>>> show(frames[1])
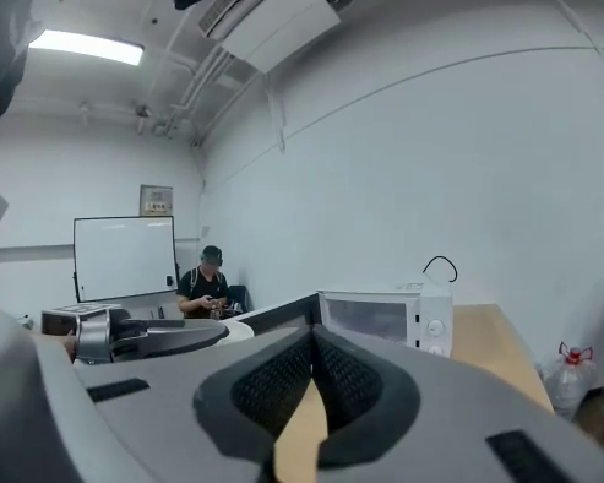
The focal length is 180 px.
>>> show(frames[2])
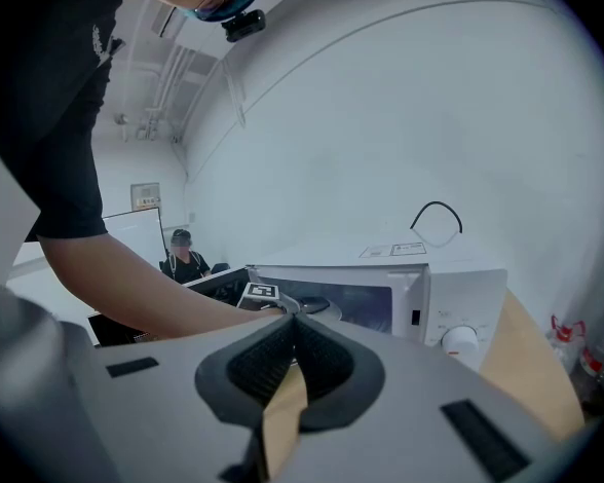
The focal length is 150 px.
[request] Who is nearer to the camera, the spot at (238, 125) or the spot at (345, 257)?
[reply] the spot at (345, 257)
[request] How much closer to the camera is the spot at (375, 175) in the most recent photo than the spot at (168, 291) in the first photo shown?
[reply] 1.20 meters
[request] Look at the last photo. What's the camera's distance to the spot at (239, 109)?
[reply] about 0.99 meters
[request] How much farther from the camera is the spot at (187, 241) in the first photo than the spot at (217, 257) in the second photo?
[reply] 0.62 meters
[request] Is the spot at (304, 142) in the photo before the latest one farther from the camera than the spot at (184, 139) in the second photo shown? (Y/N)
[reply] N
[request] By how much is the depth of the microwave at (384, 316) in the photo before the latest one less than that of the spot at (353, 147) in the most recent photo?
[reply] 0.08 meters
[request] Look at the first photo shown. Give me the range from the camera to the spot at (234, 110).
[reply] about 1.93 meters
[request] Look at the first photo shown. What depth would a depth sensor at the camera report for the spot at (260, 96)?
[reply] about 1.62 meters
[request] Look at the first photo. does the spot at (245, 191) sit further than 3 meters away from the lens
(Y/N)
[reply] N
